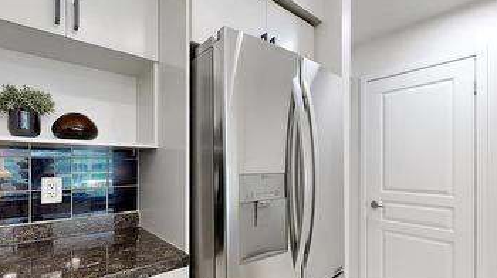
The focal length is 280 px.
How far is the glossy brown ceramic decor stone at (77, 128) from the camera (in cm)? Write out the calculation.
Opposite edges: (51, 126), (98, 129)
Physical span ≈ 21.2 cm
Apparent span = √((98 - 51)² + (129 - 126)²) = 47 px
Distance = focal length × physical span / apparent span = 280 × 21.2 / 47 = 126.3 cm
